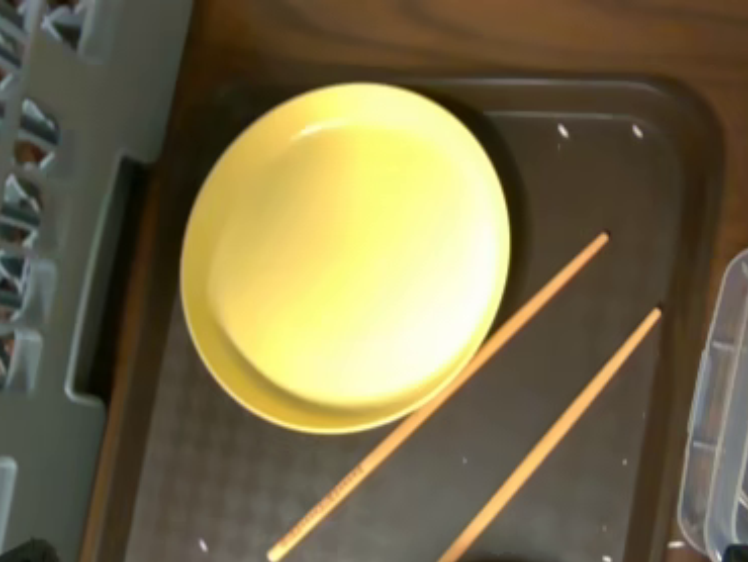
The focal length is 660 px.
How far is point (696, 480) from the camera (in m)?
0.289
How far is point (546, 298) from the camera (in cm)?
32.2
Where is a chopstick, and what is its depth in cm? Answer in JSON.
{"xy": [415, 421], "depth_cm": 33.7}
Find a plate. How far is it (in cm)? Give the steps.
Pixel: (342, 265)
Opposite edges: (345, 85), (345, 431)
Apparent size = 431 - 85 = 346 px
Physical size ~ 18.5 cm
Depth = focal length * physical size / apparent size = 660 * 18.5 / 346 = 35.3 cm
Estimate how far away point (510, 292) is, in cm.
32.9
